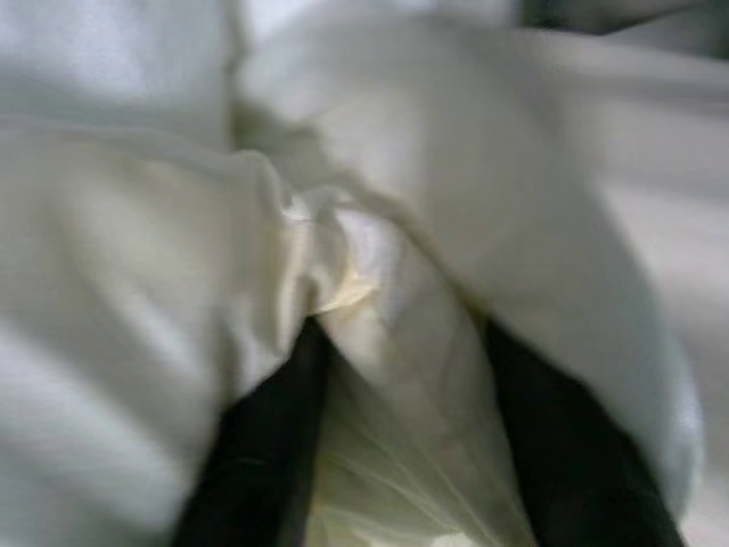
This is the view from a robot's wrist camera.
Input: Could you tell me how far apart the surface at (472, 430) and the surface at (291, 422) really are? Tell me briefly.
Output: That's roughly 3.2cm.
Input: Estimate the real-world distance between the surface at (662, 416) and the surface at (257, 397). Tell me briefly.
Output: About 6.1cm, straight-line.
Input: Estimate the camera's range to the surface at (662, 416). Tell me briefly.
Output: 7.1cm, roughly.
